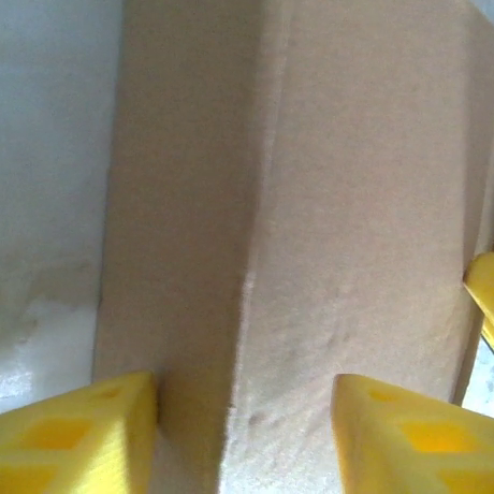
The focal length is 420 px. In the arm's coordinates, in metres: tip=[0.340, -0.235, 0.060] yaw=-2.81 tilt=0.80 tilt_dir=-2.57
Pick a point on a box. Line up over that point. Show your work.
Box: at (319, 134)
Spot straight below the gripper: (245, 394)
Offset right in the picture ≈ 0.023 m
Offset up in the picture ≈ 0.055 m
Picture right, in the arm's axes = (cos(yaw), sin(yaw)) = (cos(-2.81), sin(-2.81)) = (-0.946, -0.326)
Picture up, in the arm's axes = (-sin(yaw), cos(yaw)) = (0.326, -0.946)
Move = offset right * picture right + offset up * picture up = 0.023 * (-0.946, -0.326) + 0.055 * (0.326, -0.946) = (-0.004, -0.060) m
Target = tip + move = (0.340, -0.235) + (-0.004, -0.060) = (0.336, -0.295) m
Distance to move = sqrt((-0.004)^2 + (-0.060)^2) = 0.060 m
Lined up already (within 0.02 m)? 0.060 >= 0.02, so no
